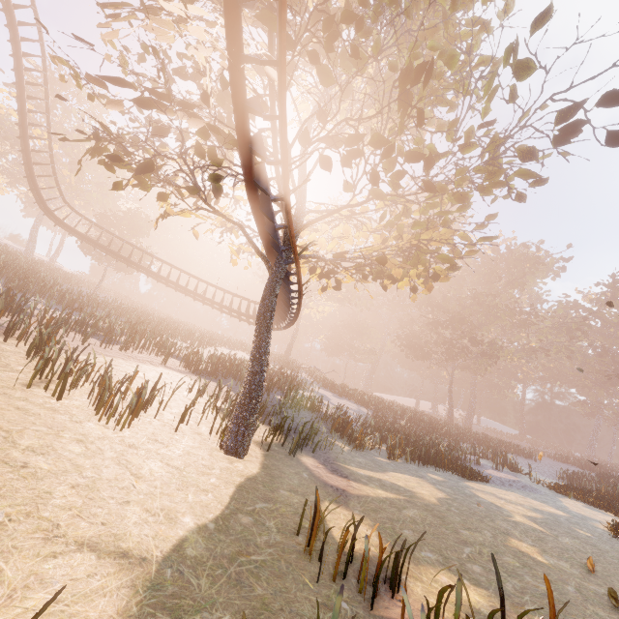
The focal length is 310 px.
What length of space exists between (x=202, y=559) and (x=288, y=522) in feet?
7.59

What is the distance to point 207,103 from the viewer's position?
25.3 ft

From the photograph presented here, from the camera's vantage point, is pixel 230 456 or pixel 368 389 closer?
pixel 230 456

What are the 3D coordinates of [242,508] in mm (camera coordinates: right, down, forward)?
(-1419, 4194, 6531)

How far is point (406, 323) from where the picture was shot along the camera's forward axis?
53.2 m

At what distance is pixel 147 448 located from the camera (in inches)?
297

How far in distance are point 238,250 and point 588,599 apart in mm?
18355

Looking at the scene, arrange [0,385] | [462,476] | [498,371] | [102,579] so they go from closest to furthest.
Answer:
1. [102,579]
2. [0,385]
3. [462,476]
4. [498,371]

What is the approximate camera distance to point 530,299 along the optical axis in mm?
71375

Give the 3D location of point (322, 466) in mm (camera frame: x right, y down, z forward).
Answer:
(456, 5495, 10820)

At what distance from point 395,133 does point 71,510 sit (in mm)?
11163

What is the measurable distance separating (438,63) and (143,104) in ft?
37.9

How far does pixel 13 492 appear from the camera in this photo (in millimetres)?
4730

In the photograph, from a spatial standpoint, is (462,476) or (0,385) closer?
(0,385)

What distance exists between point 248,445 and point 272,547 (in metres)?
4.01

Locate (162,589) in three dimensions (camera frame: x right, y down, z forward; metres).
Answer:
(-1.88, 3.58, 3.95)

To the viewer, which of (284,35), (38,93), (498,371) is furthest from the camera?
(498,371)

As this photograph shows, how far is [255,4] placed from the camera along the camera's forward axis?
19.7 ft

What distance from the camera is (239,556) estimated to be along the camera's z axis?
198 inches

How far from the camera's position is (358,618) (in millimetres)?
4391

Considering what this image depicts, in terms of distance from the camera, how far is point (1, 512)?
4.32 m

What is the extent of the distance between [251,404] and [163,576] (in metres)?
5.31

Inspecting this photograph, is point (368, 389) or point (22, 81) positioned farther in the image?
point (368, 389)
